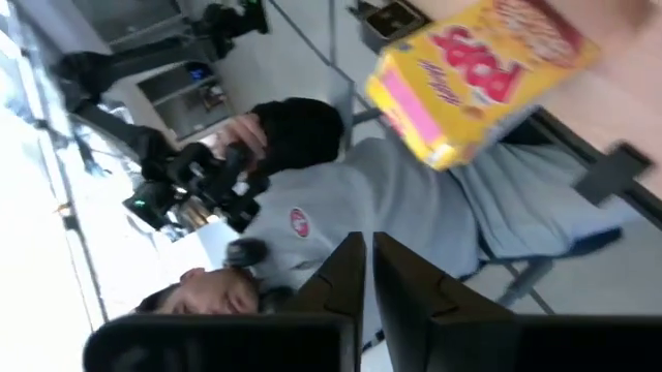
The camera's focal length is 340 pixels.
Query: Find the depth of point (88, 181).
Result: 3.12 m.
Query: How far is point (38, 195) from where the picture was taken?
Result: 2.77 m.
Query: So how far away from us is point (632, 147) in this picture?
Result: 0.22 m.
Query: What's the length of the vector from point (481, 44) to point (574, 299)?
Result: 1.43 m.
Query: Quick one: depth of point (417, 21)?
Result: 0.31 m.
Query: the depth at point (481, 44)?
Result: 0.20 m.
